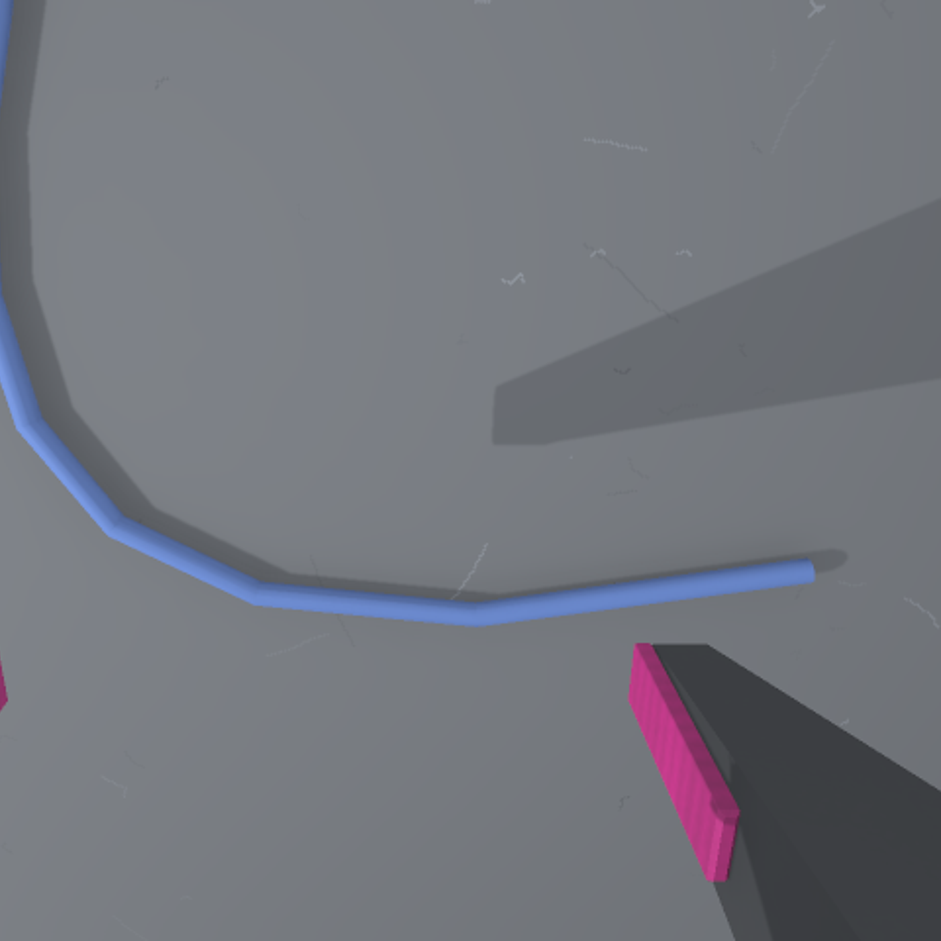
> What translation, sideways and vertical only, points the jaws at point (406,781)? I need it in centimetres. Reply in plain English.
Roughly 1.2 cm to the right and 5.7 cm down.
> Up or down, and how much, to bring the fingers in line with point (342,334) in the wrist camera picture? I need it in centimetres. Reply in plain English.
It's 3.4 cm up.
> Compute the distance between the fingertips and point (587,173). I need it in centimetres. Reply in plain English.
It's 8.5 cm.
> Camera-to-point (406,781) range? I need it in centimetres. Reply in plain English.
It's about 16.8 cm away.
> How far must I push the gripper forward so the fingertips line up with point (342,334)? I need it in centimetres. Reply in plain English.
Approximately 4.7 cm.
